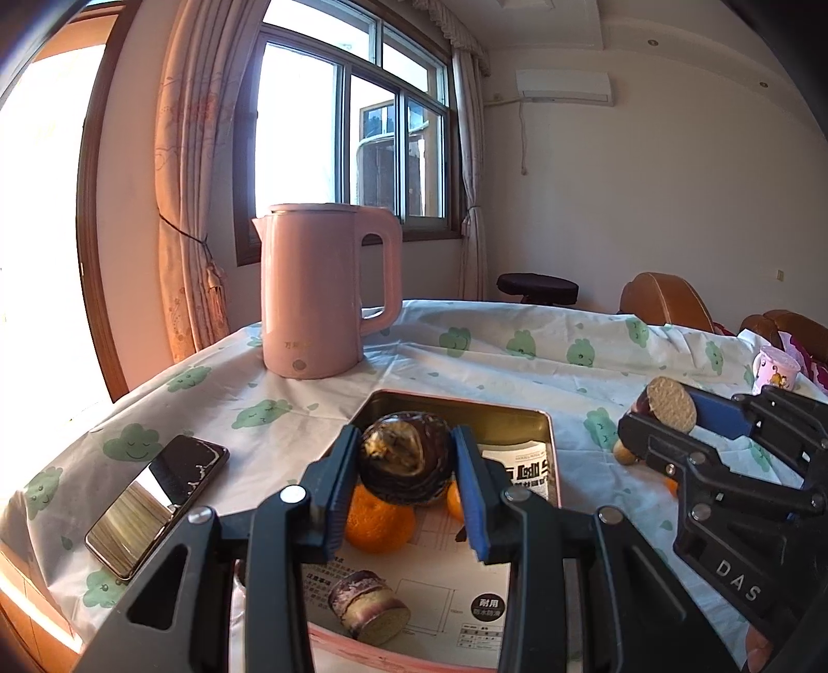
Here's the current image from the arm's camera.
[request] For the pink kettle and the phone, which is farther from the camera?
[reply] The pink kettle
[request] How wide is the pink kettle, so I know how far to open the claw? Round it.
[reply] 7 inches
